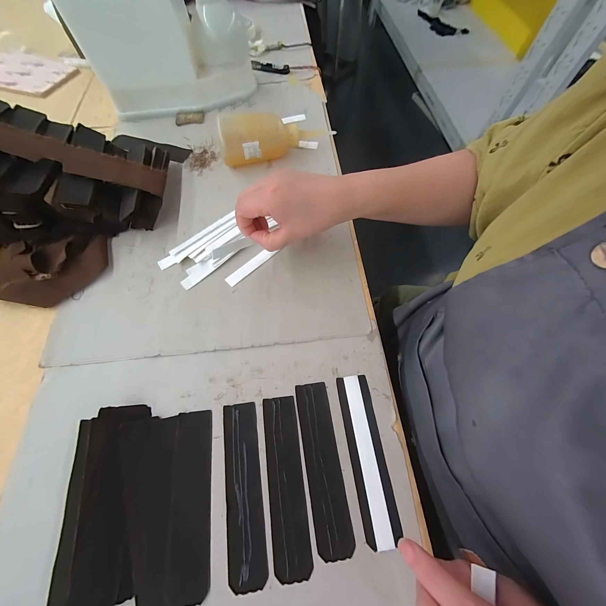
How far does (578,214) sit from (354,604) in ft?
1.06

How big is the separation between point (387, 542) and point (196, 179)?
0.50m

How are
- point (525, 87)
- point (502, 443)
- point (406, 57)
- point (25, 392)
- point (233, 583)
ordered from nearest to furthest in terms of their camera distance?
point (502, 443), point (233, 583), point (25, 392), point (525, 87), point (406, 57)

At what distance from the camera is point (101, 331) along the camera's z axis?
30.3 centimetres

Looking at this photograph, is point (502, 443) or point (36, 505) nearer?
point (502, 443)

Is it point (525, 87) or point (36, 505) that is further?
point (525, 87)

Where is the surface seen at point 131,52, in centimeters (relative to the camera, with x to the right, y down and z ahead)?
(-25.7, -37.5, 40.1)

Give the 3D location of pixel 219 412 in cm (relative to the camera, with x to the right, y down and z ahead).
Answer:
(-8.4, 11.0, 26.9)

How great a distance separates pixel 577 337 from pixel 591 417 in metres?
0.04

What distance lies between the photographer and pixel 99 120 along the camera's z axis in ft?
1.60

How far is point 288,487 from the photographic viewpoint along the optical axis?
0.785 feet

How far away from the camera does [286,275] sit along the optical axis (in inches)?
13.06

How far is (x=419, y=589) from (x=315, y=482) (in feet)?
0.32

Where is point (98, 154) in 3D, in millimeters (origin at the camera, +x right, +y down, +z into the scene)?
(-267, -194, 350)

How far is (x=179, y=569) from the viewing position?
0.22 meters

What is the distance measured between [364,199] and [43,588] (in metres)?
0.43

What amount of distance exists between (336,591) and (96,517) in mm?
205

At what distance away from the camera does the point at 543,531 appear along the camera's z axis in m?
0.15

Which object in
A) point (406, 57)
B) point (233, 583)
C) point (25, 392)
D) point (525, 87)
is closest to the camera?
point (233, 583)

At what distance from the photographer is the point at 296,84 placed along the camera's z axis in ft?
1.70

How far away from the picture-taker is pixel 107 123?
0.48 metres

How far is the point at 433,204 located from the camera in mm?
316

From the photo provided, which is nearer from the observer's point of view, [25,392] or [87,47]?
[25,392]
